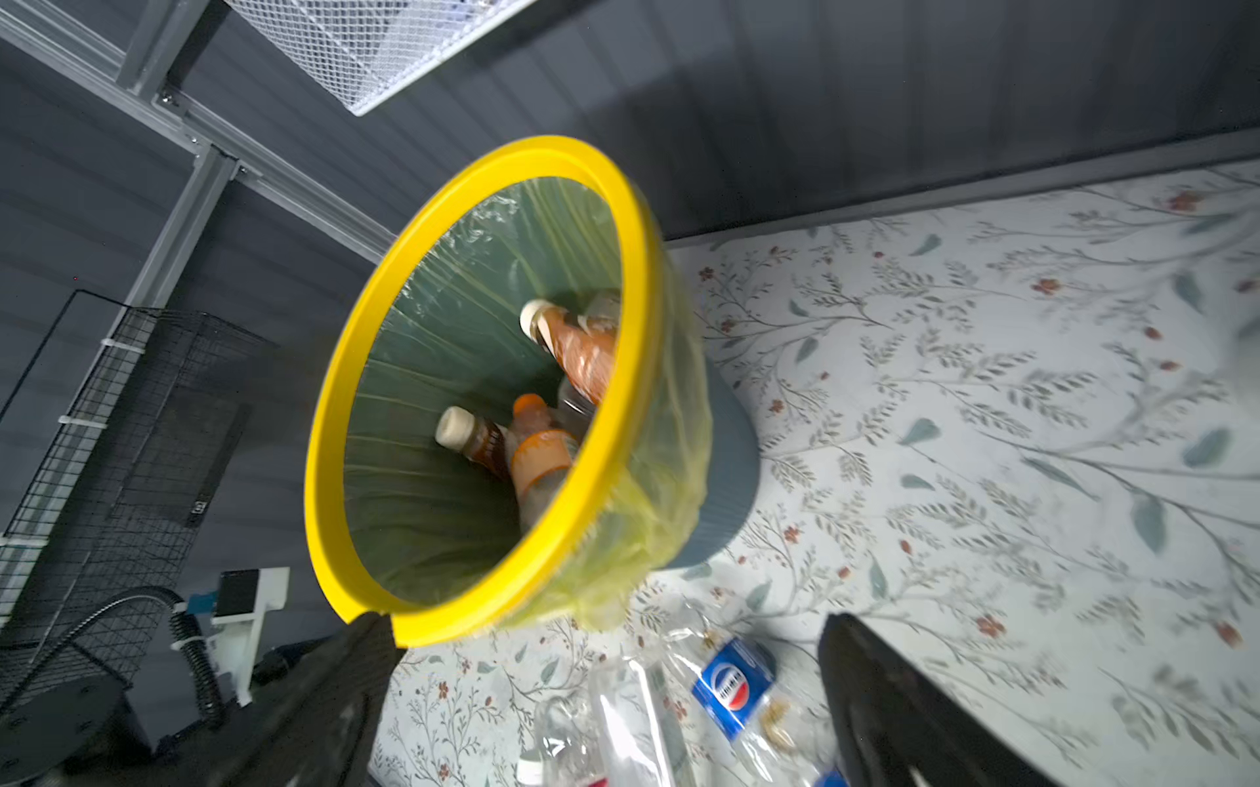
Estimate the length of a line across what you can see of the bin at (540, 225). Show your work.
Real size ≈ 28.9 cm
Edges: (405, 230), (593, 627)
Apparent size = sqrt((593 - 405)^2 + (627 - 230)^2) = 439 px
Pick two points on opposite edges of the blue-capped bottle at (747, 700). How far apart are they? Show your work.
Real size ≈ 5.6 cm
Edges: (718, 727), (775, 675)
Apparent size = sqrt((775 - 718)^2 + (727 - 675)^2) = 77 px
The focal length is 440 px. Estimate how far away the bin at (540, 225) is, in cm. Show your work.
Distance = focal length * real size / apparent size = 440 * 28.9 / 439 = 29.0 cm
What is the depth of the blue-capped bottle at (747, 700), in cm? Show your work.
Distance = focal length * real size / apparent size = 440 * 5.6 / 77 = 32.0 cm
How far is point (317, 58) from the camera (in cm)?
29.1
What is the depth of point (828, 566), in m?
0.372
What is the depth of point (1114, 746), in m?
0.263
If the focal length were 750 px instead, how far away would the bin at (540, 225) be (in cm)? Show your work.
Distance = focal length * real size / apparent size = 750 * 28.9 / 439 = 49.4 cm
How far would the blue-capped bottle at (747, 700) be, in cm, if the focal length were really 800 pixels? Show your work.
Distance = focal length * real size / apparent size = 800 * 5.6 / 77 = 58.2 cm
